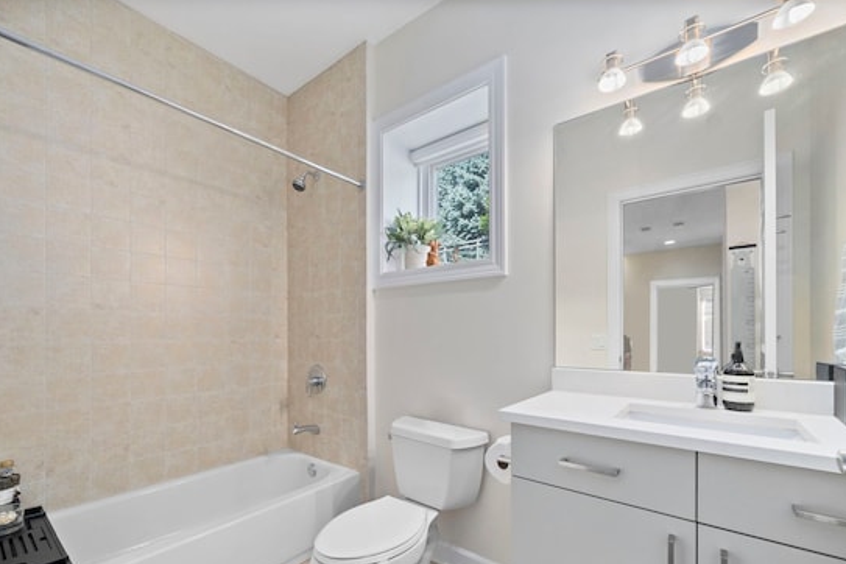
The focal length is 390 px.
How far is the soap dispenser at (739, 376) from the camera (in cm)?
111.6
